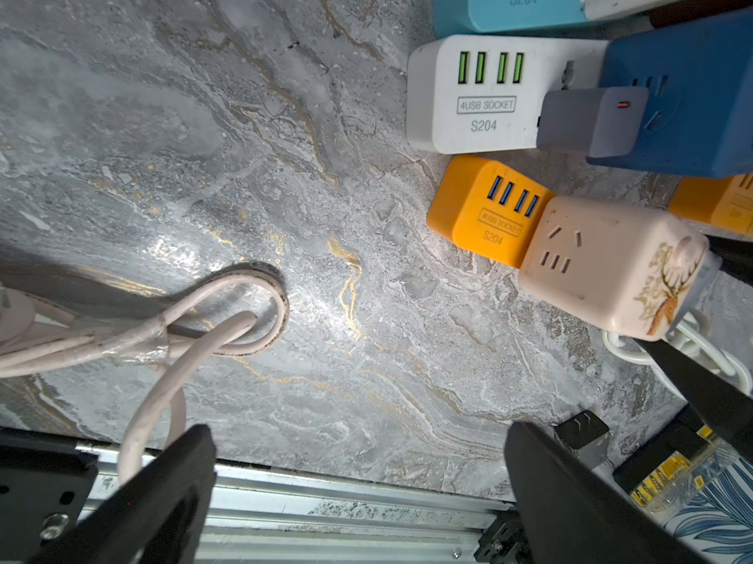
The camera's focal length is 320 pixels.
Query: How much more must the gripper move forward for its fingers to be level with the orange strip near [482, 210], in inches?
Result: Approximately 4.3 inches.
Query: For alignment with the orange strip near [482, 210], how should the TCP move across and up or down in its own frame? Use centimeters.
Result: Right 6.6 centimeters / up 3.4 centimeters.
